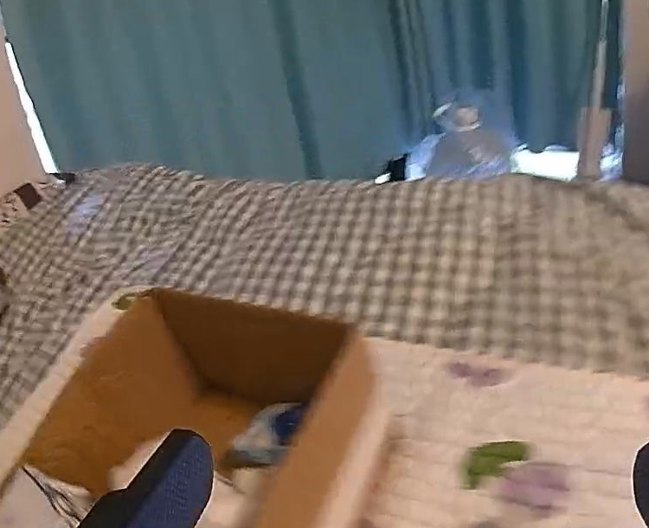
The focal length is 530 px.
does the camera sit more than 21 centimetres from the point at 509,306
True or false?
true
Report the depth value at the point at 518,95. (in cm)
~196.9 centimetres
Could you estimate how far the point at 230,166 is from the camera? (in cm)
~141.0 centimetres
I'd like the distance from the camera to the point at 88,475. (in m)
~0.330 metres
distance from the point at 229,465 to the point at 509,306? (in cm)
~24.9 centimetres
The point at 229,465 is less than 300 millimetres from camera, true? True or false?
false
